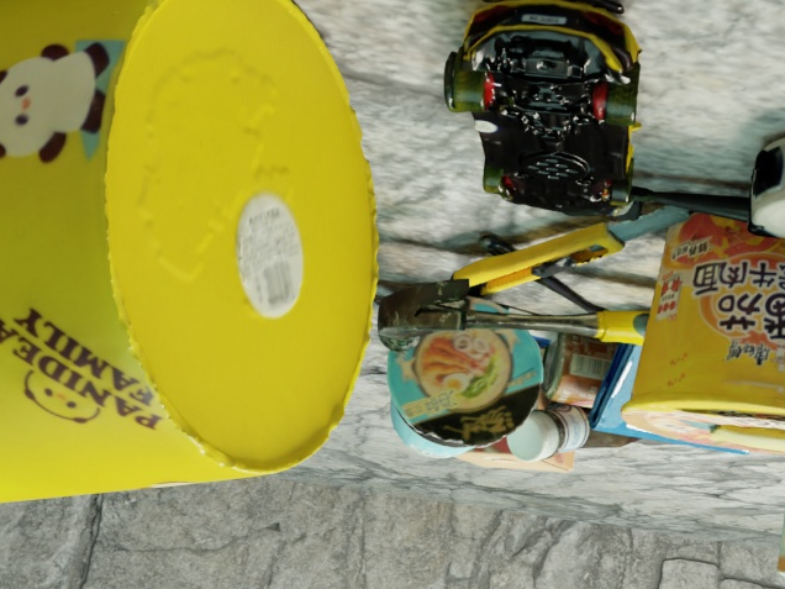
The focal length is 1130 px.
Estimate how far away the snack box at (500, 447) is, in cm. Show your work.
Edges: (457, 457), (541, 392)
True size ≈ 9.3 cm
Size in pixels = sqrt((541 - 457)^2 + (457 - 392)^2) = 106 px
Distance = focal length * true size / size in pixels = 1130 * 9.3 / 106 = 99.1 cm
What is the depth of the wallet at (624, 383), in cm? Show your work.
Edges: (589, 423), (747, 452)
True size ≈ 11.9 cm
Size in pixels = sqrt((747 - 589)^2 + (452 - 423)^2) = 161 px
Distance = focal length * true size / size in pixels = 1130 * 11.9 / 161 = 83.5 cm
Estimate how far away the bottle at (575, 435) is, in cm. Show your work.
Edges: (518, 459), (627, 436)
True size ≈ 9.1 cm
Size in pixels = sqrt((627 - 518)^2 + (459 - 436)^2) = 111 px
Distance = focal length * true size / size in pixels = 1130 * 9.1 / 111 = 92.6 cm
